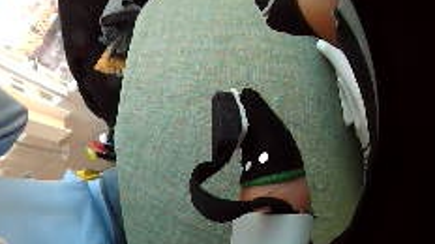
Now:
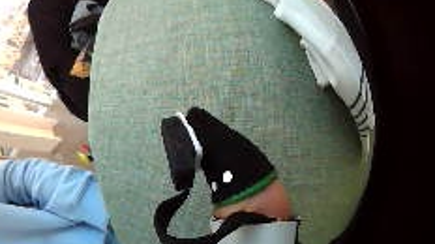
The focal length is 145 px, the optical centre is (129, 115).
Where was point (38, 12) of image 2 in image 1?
[68, 1]
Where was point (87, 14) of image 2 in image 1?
[121, 10]
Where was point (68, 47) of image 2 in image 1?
[95, 41]
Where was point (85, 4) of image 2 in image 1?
[120, 0]
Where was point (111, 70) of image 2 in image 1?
[149, 70]
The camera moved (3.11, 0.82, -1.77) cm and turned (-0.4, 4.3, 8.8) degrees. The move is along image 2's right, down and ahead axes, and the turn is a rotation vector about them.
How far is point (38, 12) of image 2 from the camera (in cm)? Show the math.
In image 1: (68, 1)
Lens distortion: too large to triangulate
Estimated depth ~ 40.5 cm
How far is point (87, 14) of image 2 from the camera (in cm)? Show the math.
In image 1: (121, 10)
Lens distortion: too large to triangulate
Estimated depth ~ 40.1 cm
